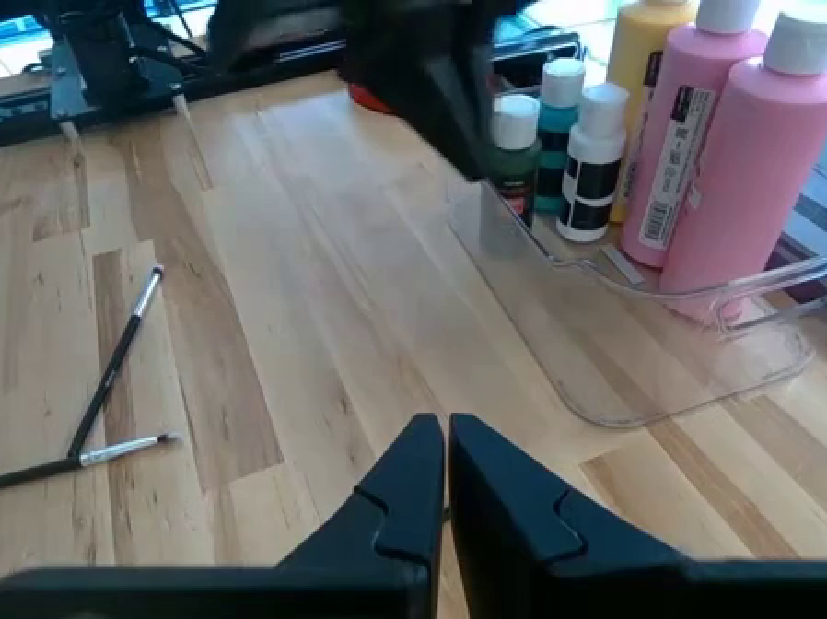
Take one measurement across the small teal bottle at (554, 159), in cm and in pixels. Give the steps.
Physical size ≈ 10.5 cm
Opposite edges: (549, 214), (564, 58)
Size in pixels = √((564 − 549)² + (214 − 58)²) = 157 px
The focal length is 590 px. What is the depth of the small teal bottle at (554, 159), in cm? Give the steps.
Depth = focal length × physical size / size in pixels = 590 × 10.5 / 157 = 39.5 cm
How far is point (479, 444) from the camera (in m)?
0.087
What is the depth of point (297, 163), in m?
0.512
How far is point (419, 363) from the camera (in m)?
0.350
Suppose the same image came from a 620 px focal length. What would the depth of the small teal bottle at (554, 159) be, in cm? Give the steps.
Depth = focal length × physical size / size in pixels = 620 × 10.5 / 157 = 41.5 cm
